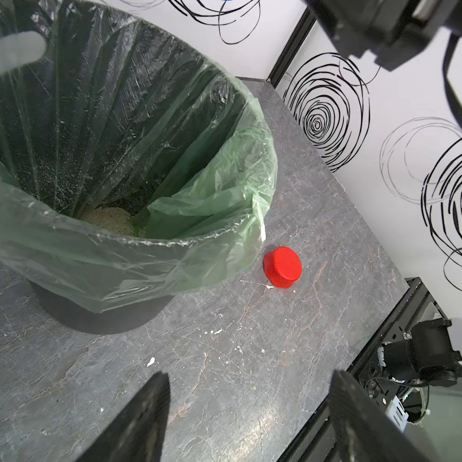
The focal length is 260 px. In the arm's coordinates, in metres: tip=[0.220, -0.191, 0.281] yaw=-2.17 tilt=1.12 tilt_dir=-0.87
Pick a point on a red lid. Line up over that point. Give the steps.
Red lid: at (283, 266)
Where the gripper would land: (132, 402)
Error right in the picture ≈ 0.207 m
Error up in the picture ≈ 0.198 m
Picture right, in the arm's axes = (cos(yaw), sin(yaw)) = (cos(-2.17), sin(-2.17)) = (-0.564, -0.826)
Picture up, in the arm's axes = (-sin(yaw), cos(yaw)) = (0.826, -0.564)
Move = error right · picture right + error up · picture up = 0.207 · (-0.564, -0.826) + 0.198 · (0.826, -0.564) = (0.047, -0.283) m
Target = tip + move = (0.220, -0.191) + (0.047, -0.283) = (0.267, -0.474) m
Distance to move = √(0.047² + (-0.283)²) = 0.287 m
Lined up already (within 0.02 m)? 0.287 ≥ 0.02, so no
